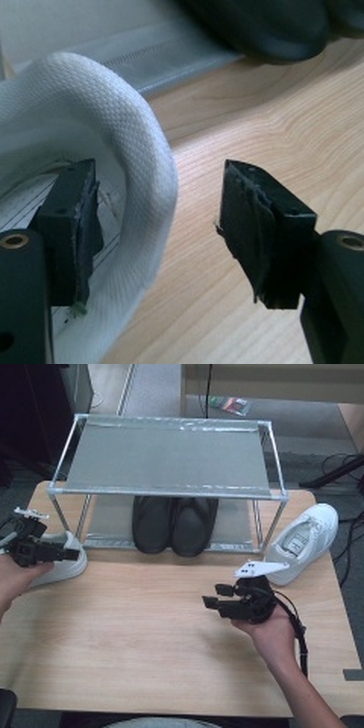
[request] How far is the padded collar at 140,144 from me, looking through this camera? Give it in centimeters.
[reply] 9.7 cm
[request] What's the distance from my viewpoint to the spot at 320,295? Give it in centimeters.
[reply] 7.5 cm
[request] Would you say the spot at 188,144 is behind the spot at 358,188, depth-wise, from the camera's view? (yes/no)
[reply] No
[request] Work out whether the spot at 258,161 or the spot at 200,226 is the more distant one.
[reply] The spot at 258,161
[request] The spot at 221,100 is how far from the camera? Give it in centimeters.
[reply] 22.6 cm
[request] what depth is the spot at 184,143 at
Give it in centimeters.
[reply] 20.2 cm
